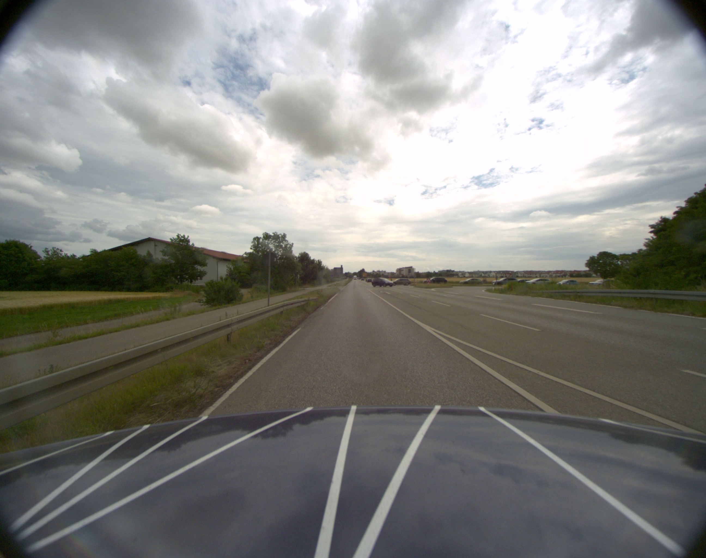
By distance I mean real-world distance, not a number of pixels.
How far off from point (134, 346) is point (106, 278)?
136ft

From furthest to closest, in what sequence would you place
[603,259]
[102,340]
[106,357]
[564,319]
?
[603,259], [564,319], [102,340], [106,357]

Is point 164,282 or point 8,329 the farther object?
point 164,282

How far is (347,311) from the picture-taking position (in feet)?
41.0

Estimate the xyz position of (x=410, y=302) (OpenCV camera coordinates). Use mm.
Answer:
(3643, 1350, 16164)

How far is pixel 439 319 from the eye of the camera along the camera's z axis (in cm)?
953

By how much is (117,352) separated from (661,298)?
18547 mm

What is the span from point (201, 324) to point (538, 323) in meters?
13.0

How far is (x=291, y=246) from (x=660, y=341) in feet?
116

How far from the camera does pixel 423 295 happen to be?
70.4 ft

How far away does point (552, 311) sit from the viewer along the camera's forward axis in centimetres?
1056

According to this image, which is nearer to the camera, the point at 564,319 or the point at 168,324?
the point at 564,319

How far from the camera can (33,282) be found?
35.4m

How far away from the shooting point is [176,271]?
36.8 metres

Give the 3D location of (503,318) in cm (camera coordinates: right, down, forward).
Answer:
(564, 138, 939)

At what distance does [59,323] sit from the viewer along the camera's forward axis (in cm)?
1314

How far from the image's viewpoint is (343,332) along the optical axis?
7.84 metres

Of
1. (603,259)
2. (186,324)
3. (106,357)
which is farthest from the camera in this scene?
(603,259)

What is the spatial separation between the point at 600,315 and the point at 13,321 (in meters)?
28.5

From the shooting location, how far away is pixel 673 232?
18.5 meters

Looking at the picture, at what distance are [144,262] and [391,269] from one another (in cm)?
5486

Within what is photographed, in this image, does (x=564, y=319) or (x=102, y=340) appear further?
(x=564, y=319)

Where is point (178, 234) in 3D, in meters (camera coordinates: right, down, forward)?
(-28.48, -7.57, 40.13)
